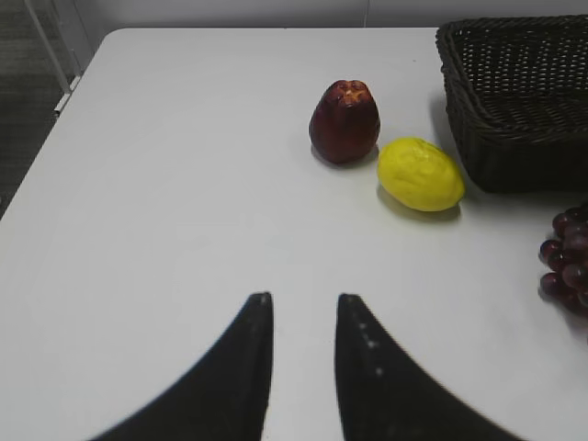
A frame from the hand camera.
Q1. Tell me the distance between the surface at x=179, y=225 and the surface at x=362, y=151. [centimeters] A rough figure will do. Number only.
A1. 19

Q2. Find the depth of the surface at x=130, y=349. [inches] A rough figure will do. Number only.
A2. 14

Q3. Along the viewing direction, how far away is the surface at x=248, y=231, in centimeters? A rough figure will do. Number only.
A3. 41

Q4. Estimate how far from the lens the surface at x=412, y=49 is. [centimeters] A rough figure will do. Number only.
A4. 60

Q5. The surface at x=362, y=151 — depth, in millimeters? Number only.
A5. 443

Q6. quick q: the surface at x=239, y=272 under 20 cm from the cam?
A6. No

